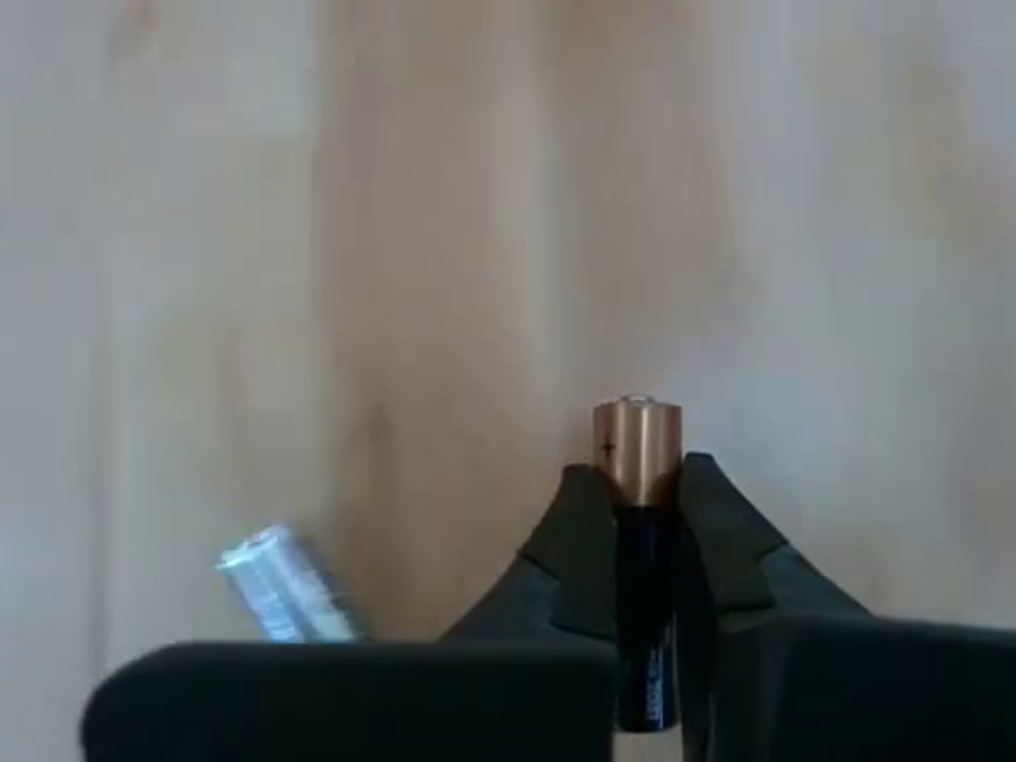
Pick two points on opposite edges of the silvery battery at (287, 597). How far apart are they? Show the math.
True span ≈ 1.3 cm
Edges: (257, 617), (327, 573)
Span in pixels = √((327 − 257)² + (617 − 573)²) = 83 px
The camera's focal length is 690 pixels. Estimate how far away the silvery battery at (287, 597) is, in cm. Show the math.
Distance from the camera = focal length × true span ÷ span in pixels = 690 × 1.3 ÷ 83 = 10.8 cm
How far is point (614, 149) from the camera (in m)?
0.134
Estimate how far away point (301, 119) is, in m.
0.138
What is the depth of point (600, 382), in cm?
12.7
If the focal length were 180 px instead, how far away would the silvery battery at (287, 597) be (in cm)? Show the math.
Distance from the camera = focal length × true span ÷ span in pixels = 180 × 1.3 ÷ 83 = 2.8 cm
